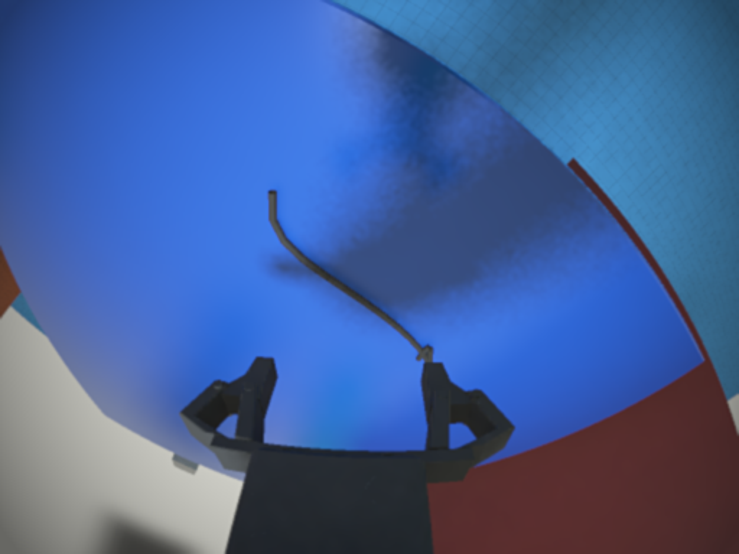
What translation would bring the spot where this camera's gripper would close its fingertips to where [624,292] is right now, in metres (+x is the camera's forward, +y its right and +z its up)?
(0.065, 0.227, 0.033)

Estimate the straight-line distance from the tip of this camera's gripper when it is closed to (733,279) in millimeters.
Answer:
2083

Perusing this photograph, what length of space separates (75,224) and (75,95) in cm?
15.8

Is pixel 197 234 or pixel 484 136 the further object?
pixel 197 234

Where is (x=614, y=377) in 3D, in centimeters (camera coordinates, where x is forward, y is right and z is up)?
(30.5, 29.8, -12.2)

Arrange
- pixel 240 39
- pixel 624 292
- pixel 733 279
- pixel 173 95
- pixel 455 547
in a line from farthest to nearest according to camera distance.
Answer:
pixel 733 279 → pixel 455 547 → pixel 624 292 → pixel 173 95 → pixel 240 39

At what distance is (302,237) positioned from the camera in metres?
0.228

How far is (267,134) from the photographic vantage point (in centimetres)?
17.7

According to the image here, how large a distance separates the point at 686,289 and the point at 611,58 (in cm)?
119.0

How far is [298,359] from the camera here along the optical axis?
1.140 feet

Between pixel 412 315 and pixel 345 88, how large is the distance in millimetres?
182

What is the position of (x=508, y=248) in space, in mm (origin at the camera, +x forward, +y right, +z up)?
(210, 96, 19)

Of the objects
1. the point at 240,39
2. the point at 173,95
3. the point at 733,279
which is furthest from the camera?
the point at 733,279

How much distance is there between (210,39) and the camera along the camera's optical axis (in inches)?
5.33

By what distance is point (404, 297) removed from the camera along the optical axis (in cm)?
25.6

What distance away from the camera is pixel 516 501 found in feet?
1.633

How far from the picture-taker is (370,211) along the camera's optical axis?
0.206m

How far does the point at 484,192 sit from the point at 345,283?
0.412ft

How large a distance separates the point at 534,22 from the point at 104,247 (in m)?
0.999

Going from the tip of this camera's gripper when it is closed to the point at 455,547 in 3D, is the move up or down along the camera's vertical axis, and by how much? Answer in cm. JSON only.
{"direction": "down", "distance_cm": 56.8}

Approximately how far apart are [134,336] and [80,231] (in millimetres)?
201

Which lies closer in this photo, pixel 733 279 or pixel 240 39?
pixel 240 39

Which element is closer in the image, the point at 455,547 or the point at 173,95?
the point at 173,95

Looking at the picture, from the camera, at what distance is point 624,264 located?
0.200 metres

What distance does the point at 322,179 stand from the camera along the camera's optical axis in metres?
0.195

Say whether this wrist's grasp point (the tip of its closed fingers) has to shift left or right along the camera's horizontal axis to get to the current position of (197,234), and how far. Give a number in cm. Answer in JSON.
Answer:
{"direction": "left", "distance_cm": 13.1}

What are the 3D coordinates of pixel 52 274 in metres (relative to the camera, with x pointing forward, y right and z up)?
(0.335, -0.493, 0.003)
